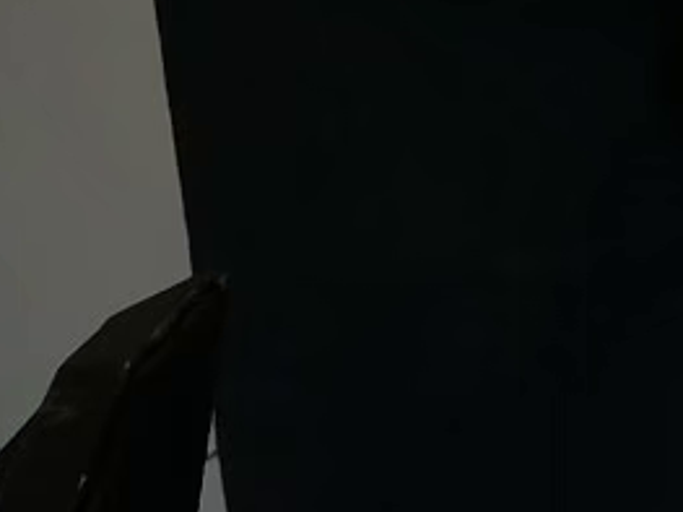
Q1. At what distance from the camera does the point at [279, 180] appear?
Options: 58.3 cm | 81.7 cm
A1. 58.3 cm

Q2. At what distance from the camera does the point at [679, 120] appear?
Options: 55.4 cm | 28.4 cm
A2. 55.4 cm

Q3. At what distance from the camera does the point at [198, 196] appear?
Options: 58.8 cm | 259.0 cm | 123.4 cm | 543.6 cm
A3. 58.8 cm

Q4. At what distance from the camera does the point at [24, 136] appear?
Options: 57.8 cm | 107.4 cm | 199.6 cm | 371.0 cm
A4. 57.8 cm

